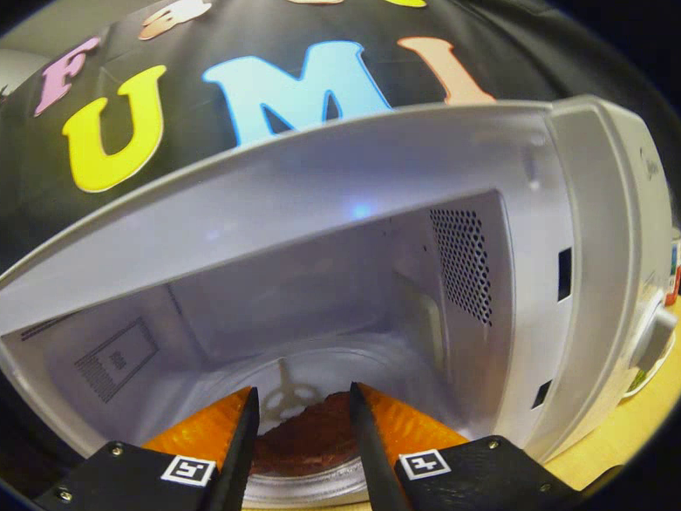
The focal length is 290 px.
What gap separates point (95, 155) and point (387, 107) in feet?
2.03

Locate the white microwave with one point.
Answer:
[595, 239]

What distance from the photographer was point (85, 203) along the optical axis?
1.362 ft

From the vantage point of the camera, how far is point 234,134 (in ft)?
1.48

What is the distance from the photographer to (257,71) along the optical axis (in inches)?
17.50

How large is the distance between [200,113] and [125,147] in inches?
6.93

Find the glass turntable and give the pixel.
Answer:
(303, 490)

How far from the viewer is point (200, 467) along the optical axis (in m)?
0.06

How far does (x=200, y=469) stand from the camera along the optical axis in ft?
0.18

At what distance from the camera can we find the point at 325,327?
33.7 centimetres

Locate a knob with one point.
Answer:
[656, 335]

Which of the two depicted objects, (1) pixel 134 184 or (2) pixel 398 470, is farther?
(1) pixel 134 184

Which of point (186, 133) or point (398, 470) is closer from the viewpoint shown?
point (398, 470)

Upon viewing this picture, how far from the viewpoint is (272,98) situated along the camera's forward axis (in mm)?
452

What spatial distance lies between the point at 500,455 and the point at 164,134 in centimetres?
64.2

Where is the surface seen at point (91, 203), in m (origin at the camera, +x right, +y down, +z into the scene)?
(-0.505, -0.140, 0.418)

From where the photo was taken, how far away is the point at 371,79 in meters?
0.47

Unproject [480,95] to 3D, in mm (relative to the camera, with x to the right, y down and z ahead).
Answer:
(339, -428, 503)

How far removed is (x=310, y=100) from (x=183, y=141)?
9.96 inches
